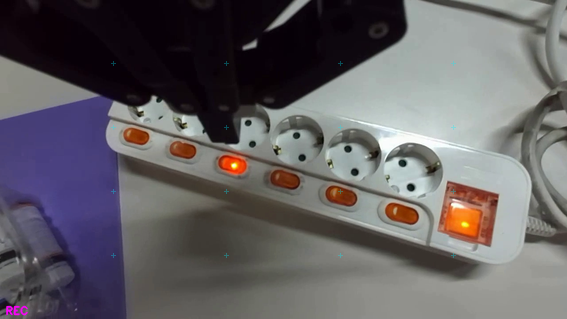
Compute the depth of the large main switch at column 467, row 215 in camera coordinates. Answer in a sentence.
Looking through the camera, the large main switch at column 467, row 215 is about 21.4cm away.
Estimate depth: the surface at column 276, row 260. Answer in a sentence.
From where the picture was taken, the surface at column 276, row 260 is about 25.8cm away.
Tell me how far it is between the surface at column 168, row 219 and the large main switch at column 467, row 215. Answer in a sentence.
The estimated distance from the large main switch at column 467, row 215 to the surface at column 168, row 219 is 22.8cm.
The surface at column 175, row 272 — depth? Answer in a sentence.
The surface at column 175, row 272 has a depth from the camera of 26.5cm.
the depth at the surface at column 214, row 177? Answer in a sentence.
In this image, the depth of the surface at column 214, row 177 is roughly 24.7cm.
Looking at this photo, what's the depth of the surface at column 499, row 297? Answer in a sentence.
The surface at column 499, row 297 has a depth from the camera of 23.3cm.
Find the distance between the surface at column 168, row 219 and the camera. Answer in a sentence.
Measured from the camera, the surface at column 168, row 219 is 27.8cm away.
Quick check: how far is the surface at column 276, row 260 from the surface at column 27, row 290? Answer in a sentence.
The Euclidean distance from the surface at column 276, row 260 to the surface at column 27, row 290 measures 19.2cm.
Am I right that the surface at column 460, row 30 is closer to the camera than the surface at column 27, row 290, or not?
No.
